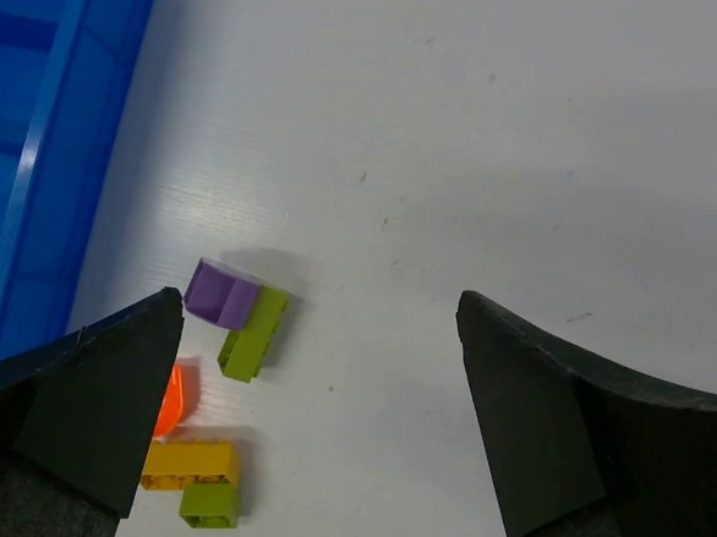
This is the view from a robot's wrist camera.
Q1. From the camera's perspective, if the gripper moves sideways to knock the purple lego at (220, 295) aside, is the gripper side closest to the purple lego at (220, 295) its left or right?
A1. left

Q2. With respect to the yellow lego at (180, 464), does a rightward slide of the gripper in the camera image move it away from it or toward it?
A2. away from it

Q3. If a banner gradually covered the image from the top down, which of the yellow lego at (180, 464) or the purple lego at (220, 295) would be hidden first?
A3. the purple lego

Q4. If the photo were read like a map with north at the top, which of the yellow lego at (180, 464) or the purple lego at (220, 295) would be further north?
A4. the purple lego

